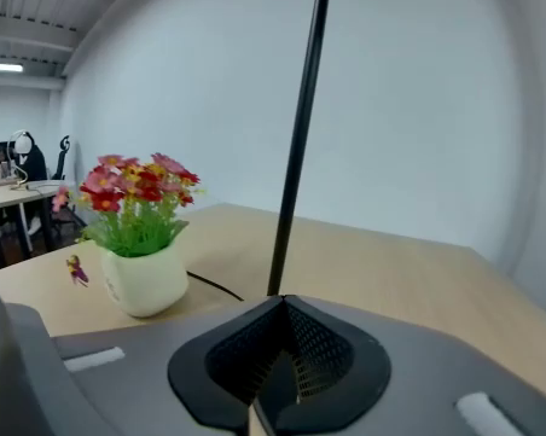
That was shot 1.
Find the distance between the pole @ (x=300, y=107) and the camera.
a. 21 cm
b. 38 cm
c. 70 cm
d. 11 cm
d
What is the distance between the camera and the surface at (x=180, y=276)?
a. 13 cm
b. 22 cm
b
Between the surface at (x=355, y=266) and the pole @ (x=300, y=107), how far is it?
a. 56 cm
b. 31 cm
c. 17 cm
b
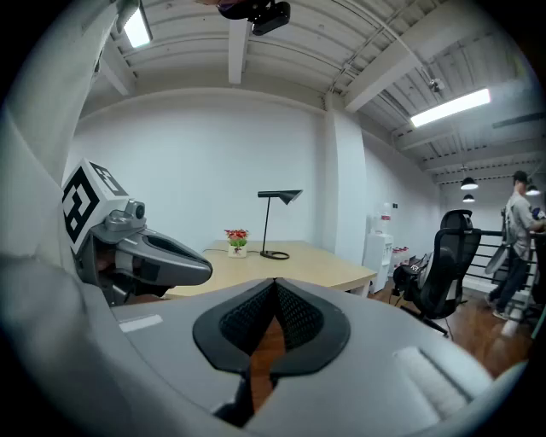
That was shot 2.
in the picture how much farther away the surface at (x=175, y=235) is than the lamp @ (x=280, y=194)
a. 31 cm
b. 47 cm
a
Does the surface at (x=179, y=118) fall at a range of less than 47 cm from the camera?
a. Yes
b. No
b
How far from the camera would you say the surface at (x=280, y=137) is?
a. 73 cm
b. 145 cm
b
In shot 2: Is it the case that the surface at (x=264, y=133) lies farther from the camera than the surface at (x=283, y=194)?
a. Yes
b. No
a
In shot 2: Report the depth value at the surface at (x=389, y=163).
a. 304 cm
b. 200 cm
b
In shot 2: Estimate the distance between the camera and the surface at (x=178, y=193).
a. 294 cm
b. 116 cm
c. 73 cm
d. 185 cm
b
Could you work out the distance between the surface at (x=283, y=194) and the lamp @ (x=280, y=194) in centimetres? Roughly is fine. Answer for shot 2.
2 cm
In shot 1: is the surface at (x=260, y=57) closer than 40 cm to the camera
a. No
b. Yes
a
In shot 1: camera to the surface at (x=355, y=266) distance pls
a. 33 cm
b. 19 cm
a
